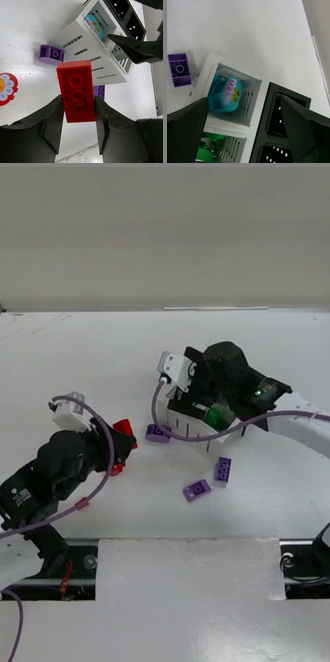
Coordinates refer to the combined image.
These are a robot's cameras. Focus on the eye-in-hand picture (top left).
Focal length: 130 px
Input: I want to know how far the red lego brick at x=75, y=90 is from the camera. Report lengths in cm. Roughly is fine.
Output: It's 13 centimetres away.
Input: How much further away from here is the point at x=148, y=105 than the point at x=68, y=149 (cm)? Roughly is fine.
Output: I'd say 29 centimetres.
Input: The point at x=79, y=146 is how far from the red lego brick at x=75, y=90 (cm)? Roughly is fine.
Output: roughly 29 centimetres
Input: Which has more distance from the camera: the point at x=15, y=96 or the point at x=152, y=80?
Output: The point at x=152, y=80 is further away.
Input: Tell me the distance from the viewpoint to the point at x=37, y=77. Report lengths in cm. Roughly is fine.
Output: I'd estimate 32 centimetres.
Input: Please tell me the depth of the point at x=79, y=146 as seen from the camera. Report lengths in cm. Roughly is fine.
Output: Roughly 36 centimetres from the viewpoint.
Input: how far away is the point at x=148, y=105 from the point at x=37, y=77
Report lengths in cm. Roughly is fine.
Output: Roughly 55 centimetres in a straight line.
